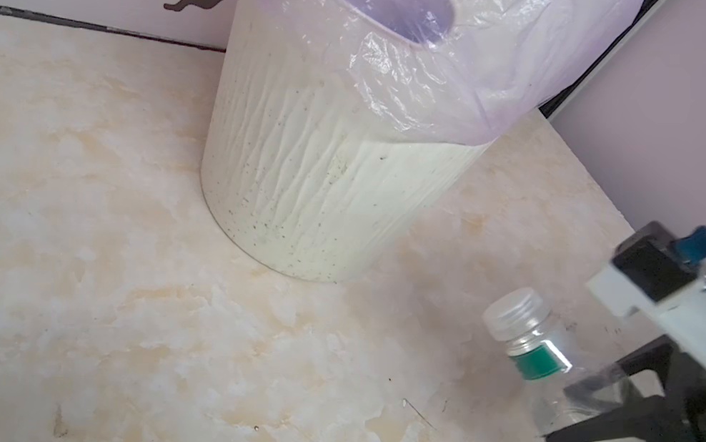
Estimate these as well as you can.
Need depth of pixel 355,259 from the camera.
a: 93cm b: 45cm
b
distance camera pixel 664,281
a: 8cm b: 31cm c: 16cm
b
Please estimate how far pixel 355,259 lies from pixel 58,302.
a: 48cm b: 26cm c: 88cm
b
Find the distance between pixel 181,95 and the camera.
a: 22cm b: 86cm c: 35cm d: 55cm
d
Kindly provide the distance between pixel 659,61 and pixel 213,91.
a: 127cm b: 41cm c: 73cm d: 222cm
c
Which is further into the scene, pixel 213,91 or pixel 659,61?
a: pixel 659,61 b: pixel 213,91
a
How far into the scene is pixel 58,302, counting from the camera?
a: 33cm b: 19cm
a
What's the camera's distance to pixel 202,71?
a: 184cm b: 59cm c: 324cm d: 105cm
b
